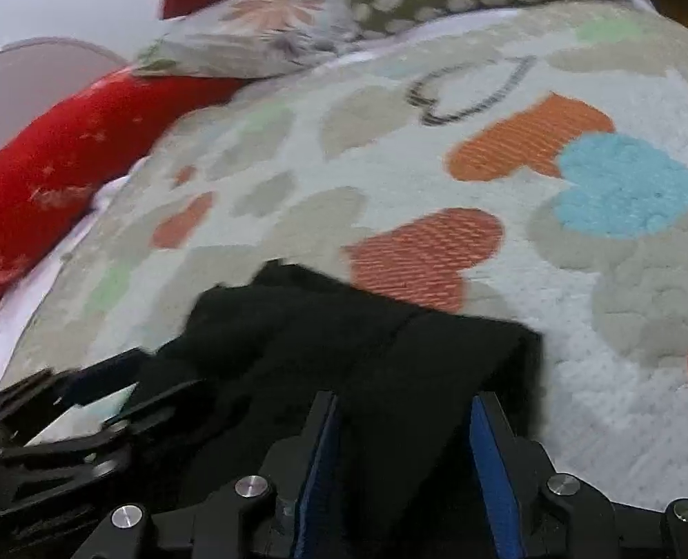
What's the distance to the spot at pixel x=423, y=205 from the camera position in meters? Reply in plain English.

The distance between the camera and the spot at pixel x=423, y=205 comes out to 0.263 metres.

What distance separates the spot at pixel x=670, y=255 from the camera in meters? Reply in plain English.

The depth of the spot at pixel x=670, y=255 is 0.157 metres.

How much distance separates the camera from the spot at pixel x=201, y=156 in meters? Reply in plain English.

The camera sees the spot at pixel x=201, y=156 at a depth of 0.559 metres.

Tell which is farther away: the spot at pixel x=616, y=204 or the spot at pixel x=323, y=219. Reply in plain English.

Between the spot at pixel x=616, y=204 and the spot at pixel x=323, y=219, the more distant from the lens is the spot at pixel x=323, y=219.

